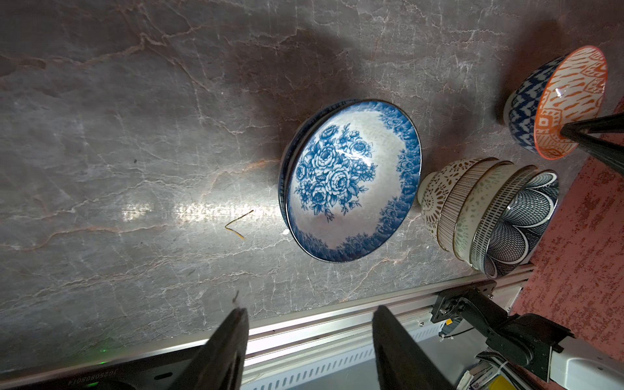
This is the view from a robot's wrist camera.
**Determine whether the gripper is lined up with the blue-and-white floral bowl @ (354,175) to a tolerance of 0.8 inches.**
no

**If we only count the gripper's forward direction, how far is the blue-and-white floral bowl @ (354,175) from the fingertips, in inches?**
To be level with the blue-and-white floral bowl @ (354,175), the gripper must still advance 5.3 inches.

